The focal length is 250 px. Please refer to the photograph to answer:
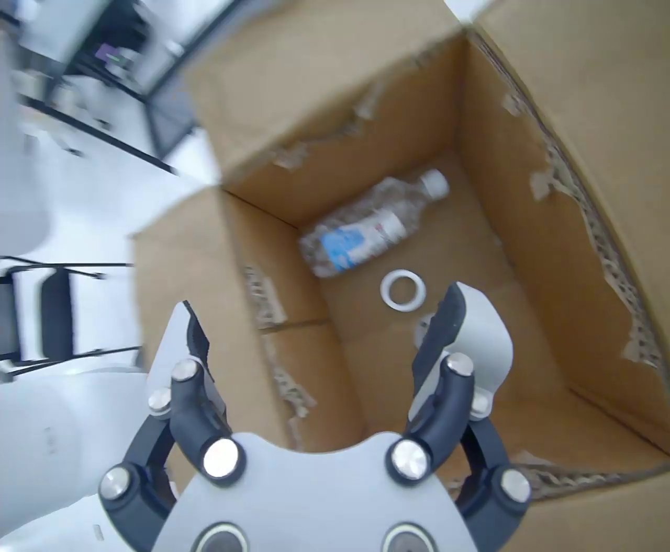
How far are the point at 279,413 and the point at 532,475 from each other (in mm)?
173

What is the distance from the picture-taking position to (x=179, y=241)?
0.806 ft

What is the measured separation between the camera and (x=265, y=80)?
0.216 metres

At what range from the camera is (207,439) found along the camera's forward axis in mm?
62

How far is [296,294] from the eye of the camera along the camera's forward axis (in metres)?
0.292

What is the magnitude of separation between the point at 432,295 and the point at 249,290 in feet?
0.687

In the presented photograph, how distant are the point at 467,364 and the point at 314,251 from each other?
0.250 m

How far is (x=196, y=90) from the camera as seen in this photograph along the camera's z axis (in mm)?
244

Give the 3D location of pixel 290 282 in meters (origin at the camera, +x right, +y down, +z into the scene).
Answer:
(-0.035, 0.008, 0.292)

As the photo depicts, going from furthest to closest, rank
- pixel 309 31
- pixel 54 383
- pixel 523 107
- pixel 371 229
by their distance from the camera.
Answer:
pixel 54 383
pixel 371 229
pixel 309 31
pixel 523 107

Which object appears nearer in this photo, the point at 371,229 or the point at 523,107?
the point at 523,107

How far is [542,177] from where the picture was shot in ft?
0.452

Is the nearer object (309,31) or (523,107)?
(523,107)

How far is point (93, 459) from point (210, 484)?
522mm

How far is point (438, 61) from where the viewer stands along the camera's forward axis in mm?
175

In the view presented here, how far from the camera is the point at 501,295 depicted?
26.6cm

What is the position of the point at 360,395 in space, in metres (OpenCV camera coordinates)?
(0.051, 0.155, 0.328)

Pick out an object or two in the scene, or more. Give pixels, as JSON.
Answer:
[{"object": "clear water bottle", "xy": [366, 229]}, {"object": "white tape ring", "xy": [402, 291]}]
